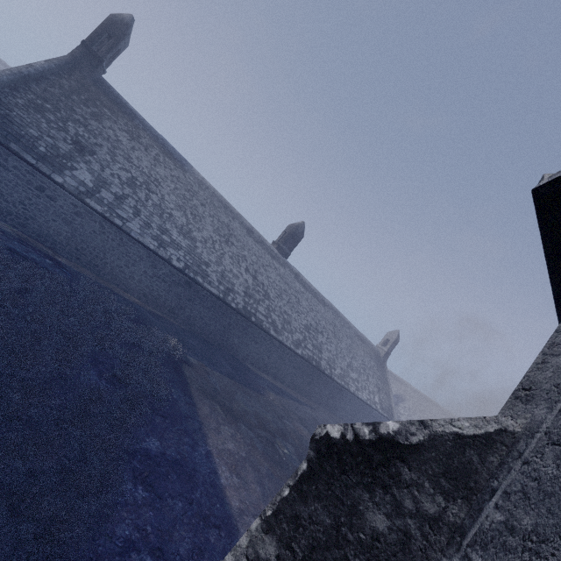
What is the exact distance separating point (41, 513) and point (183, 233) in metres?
15.9

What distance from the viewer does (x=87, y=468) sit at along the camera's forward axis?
15.9 ft

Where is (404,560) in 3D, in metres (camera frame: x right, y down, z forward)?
(0.86, 1.95, 1.95)

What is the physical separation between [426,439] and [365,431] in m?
0.46

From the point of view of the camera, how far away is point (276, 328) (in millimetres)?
22375

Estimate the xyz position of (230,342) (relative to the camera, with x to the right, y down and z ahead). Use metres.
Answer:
(-3.58, 4.46, 20.27)

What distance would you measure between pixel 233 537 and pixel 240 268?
662 inches

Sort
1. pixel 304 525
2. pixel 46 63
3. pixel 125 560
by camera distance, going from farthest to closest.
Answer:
pixel 46 63
pixel 125 560
pixel 304 525

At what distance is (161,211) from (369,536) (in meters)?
18.5

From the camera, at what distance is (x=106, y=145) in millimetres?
16062

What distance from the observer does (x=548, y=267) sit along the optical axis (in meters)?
3.52

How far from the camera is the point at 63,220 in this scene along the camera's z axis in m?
13.8

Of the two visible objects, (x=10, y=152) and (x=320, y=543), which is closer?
(x=320, y=543)

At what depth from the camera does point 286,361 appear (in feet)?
76.4

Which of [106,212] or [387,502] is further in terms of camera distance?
[106,212]

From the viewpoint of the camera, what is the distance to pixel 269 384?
20750 millimetres

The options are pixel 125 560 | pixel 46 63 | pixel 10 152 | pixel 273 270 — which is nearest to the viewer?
pixel 125 560

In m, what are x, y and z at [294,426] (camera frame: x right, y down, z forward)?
(0.79, 8.47, 16.28)

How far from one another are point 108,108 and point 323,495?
22182 mm

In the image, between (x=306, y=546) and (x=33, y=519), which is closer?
(x=306, y=546)

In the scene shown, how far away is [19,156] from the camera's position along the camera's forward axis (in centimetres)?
1232

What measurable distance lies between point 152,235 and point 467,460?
17.2 meters

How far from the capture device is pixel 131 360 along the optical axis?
941 cm
